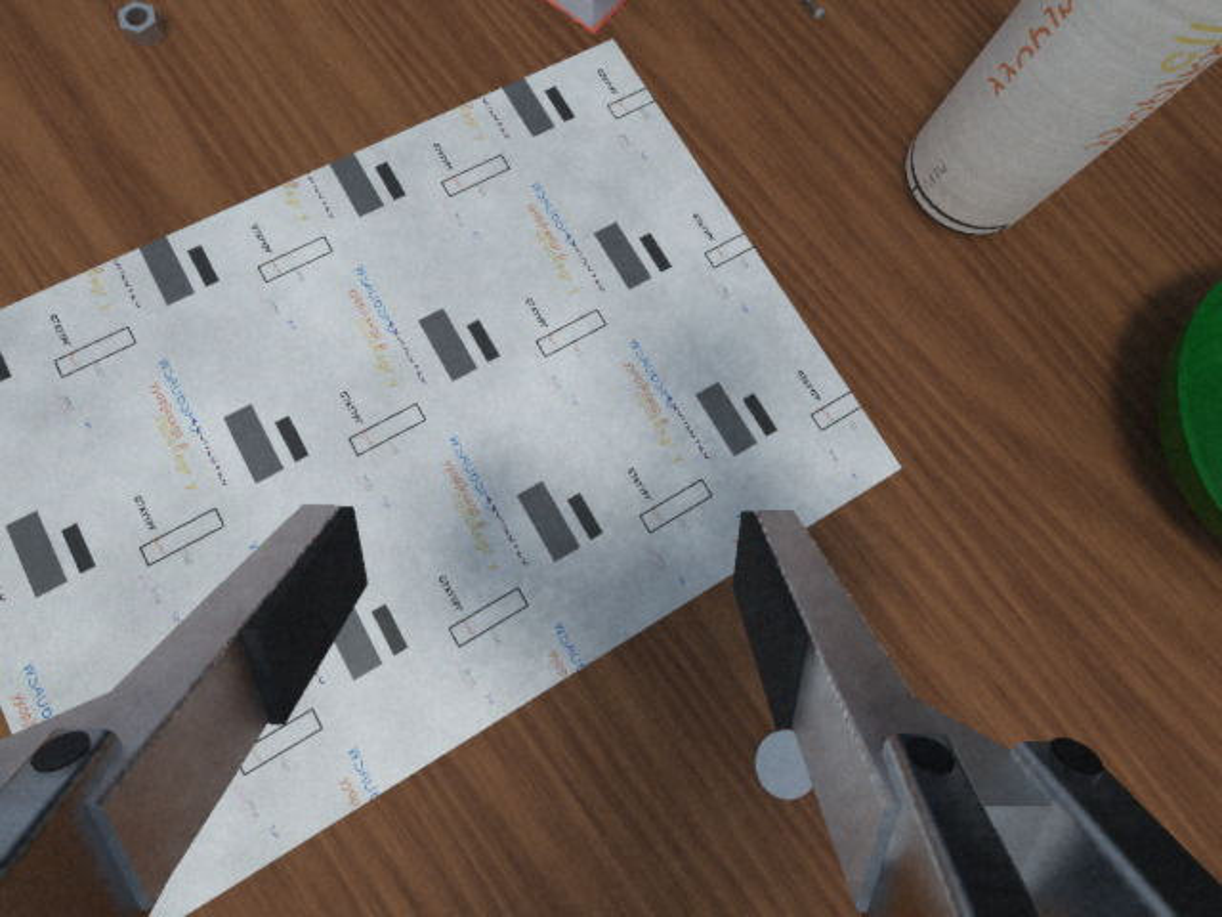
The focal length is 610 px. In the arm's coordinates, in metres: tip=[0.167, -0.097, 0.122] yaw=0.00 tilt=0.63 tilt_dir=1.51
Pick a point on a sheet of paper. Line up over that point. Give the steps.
Sheet of paper: pixel (430, 388)
Going straight down, the gripper lands at: (559, 562)
Gap right in the picture ~ -0.048 m
Gap up in the picture ~ 0.061 m
Picture right, in the arm's axes = (cos(yaw), sin(yaw)) = (cos(0.00), sin(0.00)) = (1.000, 0.000)
Picture up, in the arm's axes = (-sin(yaw), cos(yaw)) = (0.000, 1.000)
Move = gap right * picture right + gap up * picture up = -0.048 * (1.000, 0.000) + 0.061 * (0.000, 1.000) = (-0.048, 0.061) m
Goal = tip + move = (0.167, -0.097) + (-0.048, 0.061) = (0.119, -0.036) m
Distance to move = sqrt((-0.048)**2 + 0.061**2) = 0.078 m
Lined up before moving (within 0.02 m)? 0.078 >= 0.02, so no
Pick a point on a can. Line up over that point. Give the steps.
Can: pixel (1053, 102)
Going straight down, the gripper lands at: (559, 562)
Gap right in the picture ~ 0.145 m
Gap up in the picture ~ 0.136 m
Picture right, in the arm's axes = (cos(yaw), sin(yaw)) = (cos(0.00), sin(0.00)) = (1.000, 0.000)
Picture up, in the arm's axes = (-sin(yaw), cos(yaw)) = (0.000, 1.000)
Move = gap right * picture right + gap up * picture up = 0.145 * (1.000, 0.000) + 0.136 * (0.000, 1.000) = (0.145, 0.136) m
Goal = tip + move = (0.167, -0.097) + (0.145, 0.136) = (0.312, 0.039) m
Distance to move = sqrt(0.145**2 + 0.136**2) = 0.199 m
Lined up before moving (within 0.02 m)? 0.199 >= 0.02, so no
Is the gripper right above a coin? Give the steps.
Coin: pixel (781, 765)
Going straight down, the gripper lands at: (559, 562)
Gap right in the picture ~ 0.075 m
Gap up in the picture ~ -0.065 m
Picture right, in the arm's axes = (cos(yaw), sin(yaw)) = (cos(0.00), sin(0.00)) = (1.000, 0.000)
Picture up, in the arm's axes = (-sin(yaw), cos(yaw)) = (0.000, 1.000)
Move = gap right * picture right + gap up * picture up = 0.075 * (1.000, 0.000) + (-0.065) * (0.000, 1.000) = (0.075, -0.065) m
Goal = tip + move = (0.167, -0.097) + (0.075, -0.065) = (0.242, -0.162) m
Distance to move = sqrt(0.075**2 + (-0.065)**2) = 0.099 m
Lined up (within 0.02 m)? 0.099 >= 0.02, so no
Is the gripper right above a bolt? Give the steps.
Bolt: pixel (814, 10)
Going straight down, the gripper lands at: (559, 562)
Gap right in the picture ~ 0.102 m
Gap up in the picture ~ 0.234 m
Picture right, in the arm's axes = (cos(yaw), sin(yaw)) = (cos(0.00), sin(0.00)) = (1.000, 0.000)
Picture up, in the arm's axes = (-sin(yaw), cos(yaw)) = (0.000, 1.000)
Move = gap right * picture right + gap up * picture up = 0.102 * (1.000, 0.000) + 0.234 * (0.000, 1.000) = (0.102, 0.234) m
Goal = tip + move = (0.167, -0.097) + (0.102, 0.234) = (0.269, 0.137) m
Distance to move = sqrt(0.102**2 + 0.234**2) = 0.255 m
Lined up (within 0.02 m)? 0.255 >= 0.02, so no
